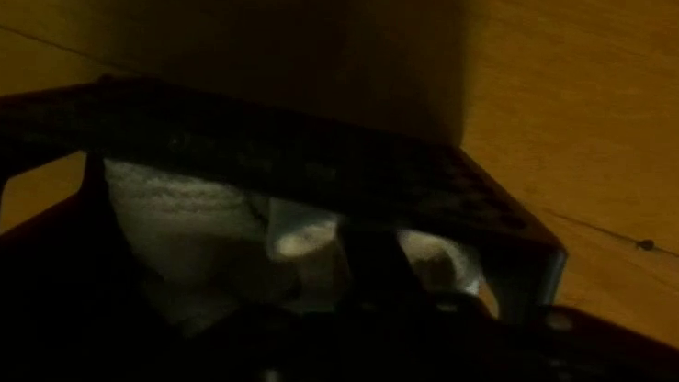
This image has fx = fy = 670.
**Question:** Measure the straight-line distance from the towel near (x=189, y=213) to point (x=389, y=117). Measure in centimetres. Roughly is fine.
**Answer:** 10 cm

**Question:** I'd like to know the distance between point (x=316, y=99) and point (x=551, y=96). Measure in centimetres. Roughly is fine.
**Answer:** 9 cm

**Question:** Where along the depth axis is the towel near (x=189, y=213), counting from the camera, in centimetres? Roughly is fine.
**Answer:** 21 cm

**Question:** How far does the camera sit from point (x=551, y=96), in centimetres? Roughly is fine.
**Answer:** 27 cm

